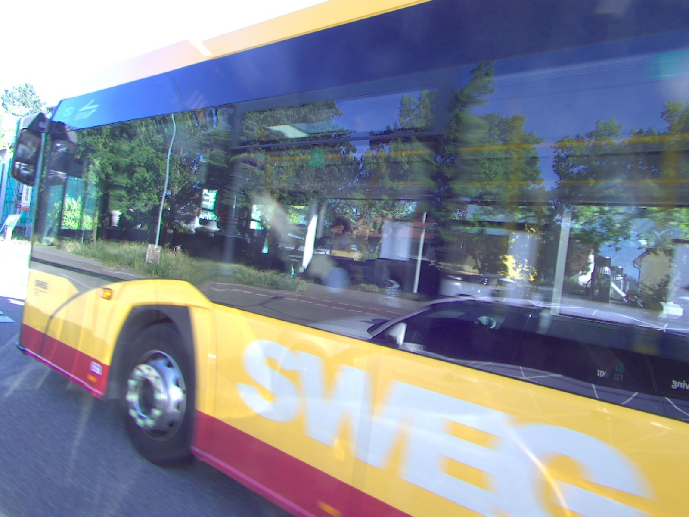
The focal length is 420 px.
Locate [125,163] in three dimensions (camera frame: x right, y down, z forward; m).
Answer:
(-1.75, -0.73, 3.55)

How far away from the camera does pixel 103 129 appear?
11.8 ft

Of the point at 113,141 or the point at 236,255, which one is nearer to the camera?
the point at 236,255

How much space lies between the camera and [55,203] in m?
4.30

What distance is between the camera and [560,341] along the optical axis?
12.0 ft

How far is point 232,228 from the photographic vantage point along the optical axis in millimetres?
2657

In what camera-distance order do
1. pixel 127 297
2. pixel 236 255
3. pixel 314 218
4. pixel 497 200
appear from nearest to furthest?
pixel 236 255 < pixel 127 297 < pixel 497 200 < pixel 314 218

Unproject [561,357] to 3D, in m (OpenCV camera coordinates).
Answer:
(1.91, 0.84, 3.61)

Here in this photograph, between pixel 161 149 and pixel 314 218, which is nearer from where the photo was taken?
pixel 161 149

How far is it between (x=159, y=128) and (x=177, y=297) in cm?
130

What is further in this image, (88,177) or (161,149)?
(88,177)

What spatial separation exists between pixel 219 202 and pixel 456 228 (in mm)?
1450

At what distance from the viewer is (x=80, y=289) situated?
359 centimetres

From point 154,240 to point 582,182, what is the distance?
342 centimetres

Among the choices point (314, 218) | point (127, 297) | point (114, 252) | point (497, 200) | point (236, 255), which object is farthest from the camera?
point (314, 218)

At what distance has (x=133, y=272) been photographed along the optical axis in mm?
3204

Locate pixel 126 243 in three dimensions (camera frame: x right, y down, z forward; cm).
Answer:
(-181, -12, 367)

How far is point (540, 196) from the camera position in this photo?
3729mm

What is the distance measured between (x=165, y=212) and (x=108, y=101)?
0.97m

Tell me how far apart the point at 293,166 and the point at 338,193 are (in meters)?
0.62

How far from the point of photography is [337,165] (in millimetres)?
4702

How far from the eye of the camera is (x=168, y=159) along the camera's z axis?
3834 mm

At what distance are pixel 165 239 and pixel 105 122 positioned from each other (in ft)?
3.33
